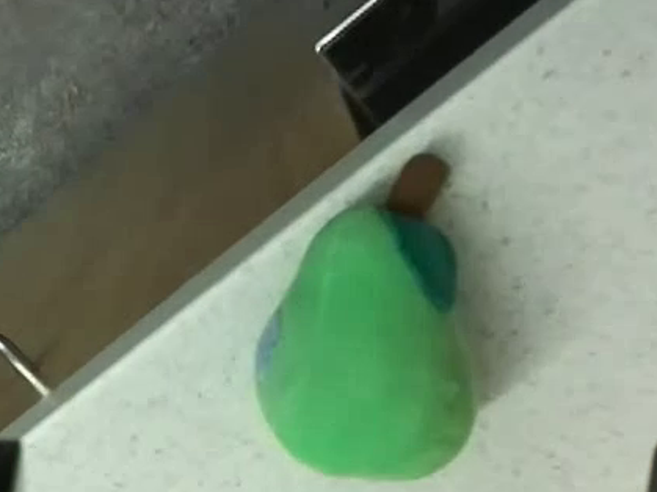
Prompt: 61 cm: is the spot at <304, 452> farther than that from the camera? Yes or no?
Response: No.

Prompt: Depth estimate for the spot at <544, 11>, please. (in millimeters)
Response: About 350 mm.

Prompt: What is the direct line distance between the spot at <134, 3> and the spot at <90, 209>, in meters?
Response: About 0.422 m.

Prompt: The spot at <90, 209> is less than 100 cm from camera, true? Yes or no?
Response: Yes.

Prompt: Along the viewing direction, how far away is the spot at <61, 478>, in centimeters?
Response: About 38.0 cm.

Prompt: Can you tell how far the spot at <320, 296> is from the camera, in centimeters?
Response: About 32.3 cm.

